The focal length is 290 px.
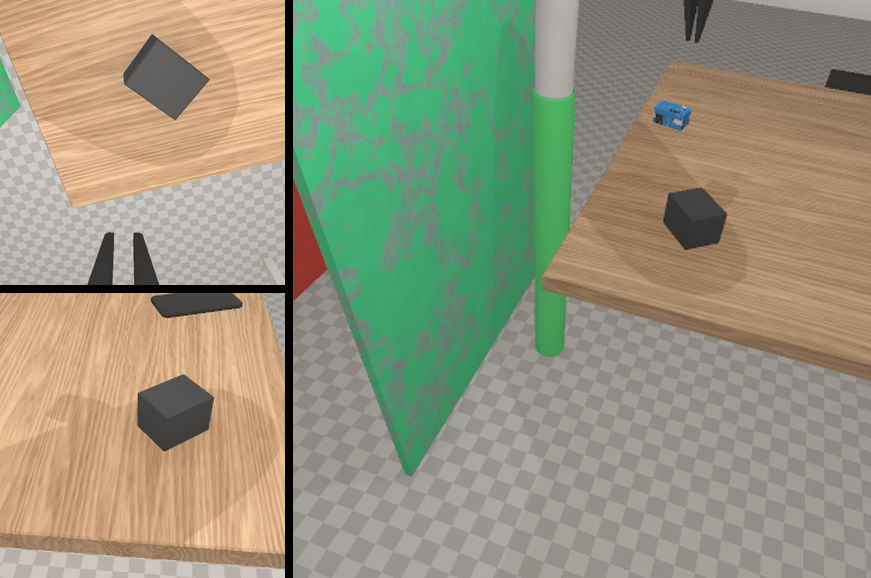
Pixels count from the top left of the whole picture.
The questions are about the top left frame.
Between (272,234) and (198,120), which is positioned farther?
(272,234)

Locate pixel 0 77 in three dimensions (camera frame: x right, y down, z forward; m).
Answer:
(-0.521, -0.238, 1.024)

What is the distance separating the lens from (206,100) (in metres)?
0.369

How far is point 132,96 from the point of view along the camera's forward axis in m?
0.359

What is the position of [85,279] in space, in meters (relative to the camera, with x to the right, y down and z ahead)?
(-0.317, 0.756, 1.594)

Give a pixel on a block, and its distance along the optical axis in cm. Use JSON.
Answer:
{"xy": [164, 78], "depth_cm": 29.8}

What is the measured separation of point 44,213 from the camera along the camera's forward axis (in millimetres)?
1382

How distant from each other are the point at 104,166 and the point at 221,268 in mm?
1473

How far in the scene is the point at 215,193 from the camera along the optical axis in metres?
1.406

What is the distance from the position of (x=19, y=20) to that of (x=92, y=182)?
0.226 meters

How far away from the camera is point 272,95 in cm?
37.4

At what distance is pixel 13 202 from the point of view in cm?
134.3

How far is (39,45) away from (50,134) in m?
0.112

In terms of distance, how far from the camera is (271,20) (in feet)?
1.096

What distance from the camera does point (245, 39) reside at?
13.44 inches

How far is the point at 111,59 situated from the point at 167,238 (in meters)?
1.320
